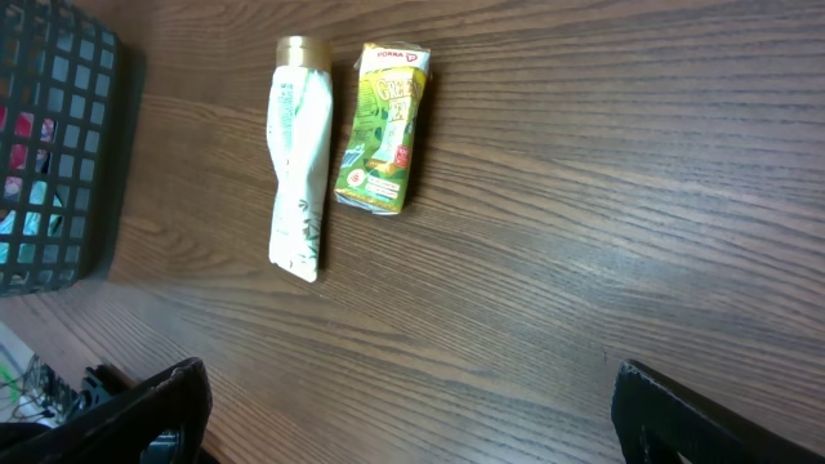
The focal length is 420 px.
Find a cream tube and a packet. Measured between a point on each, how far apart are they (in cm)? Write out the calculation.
Cream tube: at (299, 117), depth: about 36.6 cm
Packet: at (370, 184), depth: about 32.4 cm
Offset across the image: about 9.1 cm
Depth offset = 36.6 - 32.4 = 4.2 cm
Distance = sqrt(offset across the image^2 + depth offset^2) = sqrt(9.1^2 + 4.2^2) = 10.0 cm
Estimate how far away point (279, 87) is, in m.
0.368
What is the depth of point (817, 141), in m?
0.236
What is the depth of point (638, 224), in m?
0.274
